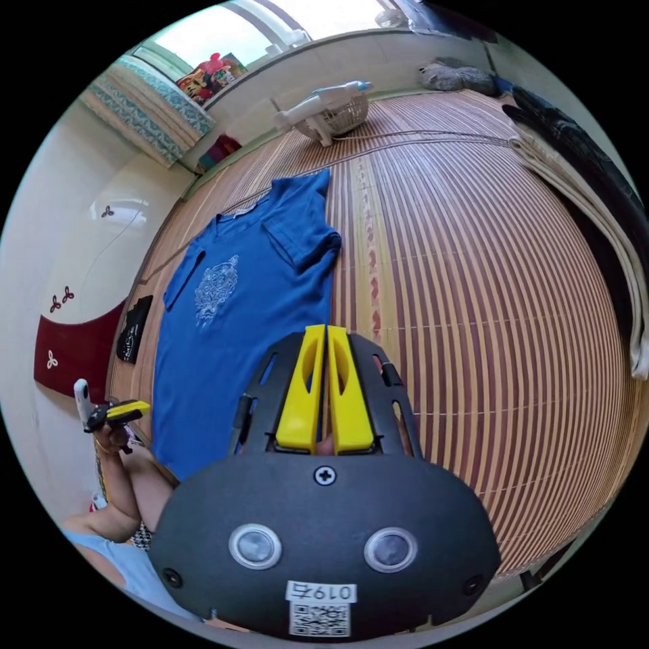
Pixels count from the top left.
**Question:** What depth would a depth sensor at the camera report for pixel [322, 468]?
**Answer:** 4.7 centimeters, roughly.

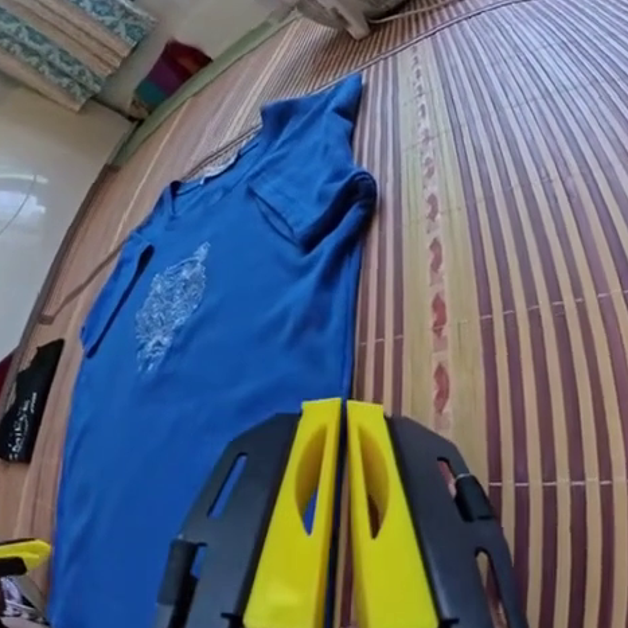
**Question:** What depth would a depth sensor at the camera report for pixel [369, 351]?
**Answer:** 26.2 centimeters, roughly.

